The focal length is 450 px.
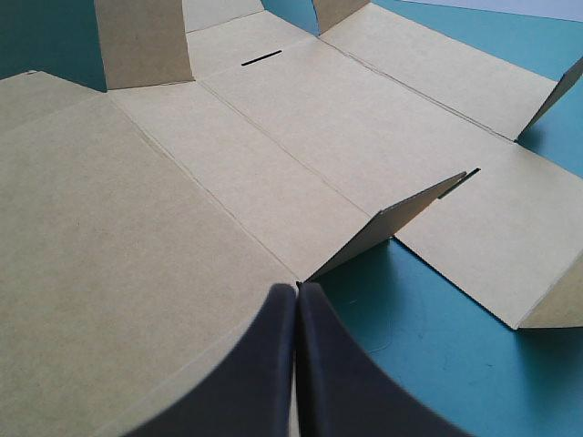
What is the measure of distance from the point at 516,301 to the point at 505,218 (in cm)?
7.8

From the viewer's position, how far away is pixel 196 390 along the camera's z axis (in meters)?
0.072

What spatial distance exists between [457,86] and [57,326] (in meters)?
0.447

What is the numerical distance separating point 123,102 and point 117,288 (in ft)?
0.717

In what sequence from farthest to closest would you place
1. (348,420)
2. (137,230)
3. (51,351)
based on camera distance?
(137,230) > (51,351) > (348,420)

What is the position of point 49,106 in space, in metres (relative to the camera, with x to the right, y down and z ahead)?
(-0.224, -0.085, 0.423)

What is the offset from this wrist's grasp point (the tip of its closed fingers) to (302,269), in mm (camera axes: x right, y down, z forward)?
(7, 17, 188)

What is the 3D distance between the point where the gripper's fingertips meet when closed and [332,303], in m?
0.180

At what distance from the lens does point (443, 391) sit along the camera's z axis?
0.259 metres

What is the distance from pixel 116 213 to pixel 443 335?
24.2 centimetres

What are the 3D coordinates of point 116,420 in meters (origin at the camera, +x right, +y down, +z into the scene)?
(-0.088, 0.113, 0.231)

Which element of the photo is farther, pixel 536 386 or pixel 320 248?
pixel 320 248

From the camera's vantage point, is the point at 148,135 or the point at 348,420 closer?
the point at 348,420

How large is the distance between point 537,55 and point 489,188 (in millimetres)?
283

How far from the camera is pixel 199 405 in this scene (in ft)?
0.218

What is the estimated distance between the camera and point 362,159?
404mm

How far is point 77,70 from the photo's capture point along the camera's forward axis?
46.3cm

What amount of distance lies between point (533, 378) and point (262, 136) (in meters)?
0.281

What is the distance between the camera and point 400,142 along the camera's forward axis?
1.397ft

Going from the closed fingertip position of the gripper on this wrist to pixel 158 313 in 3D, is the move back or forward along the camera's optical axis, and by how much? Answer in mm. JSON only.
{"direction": "forward", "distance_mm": 153}

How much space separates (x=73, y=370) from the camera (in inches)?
9.70

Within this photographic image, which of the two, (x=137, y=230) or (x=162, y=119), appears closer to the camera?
(x=137, y=230)

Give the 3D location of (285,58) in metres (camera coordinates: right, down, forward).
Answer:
(-0.006, -0.162, 0.526)

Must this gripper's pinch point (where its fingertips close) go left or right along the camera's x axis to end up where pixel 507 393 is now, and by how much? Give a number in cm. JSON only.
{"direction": "right", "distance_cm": 12.4}

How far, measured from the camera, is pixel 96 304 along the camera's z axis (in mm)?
276

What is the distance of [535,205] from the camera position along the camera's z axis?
0.376 m

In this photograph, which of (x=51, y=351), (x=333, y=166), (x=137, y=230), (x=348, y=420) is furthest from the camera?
(x=333, y=166)
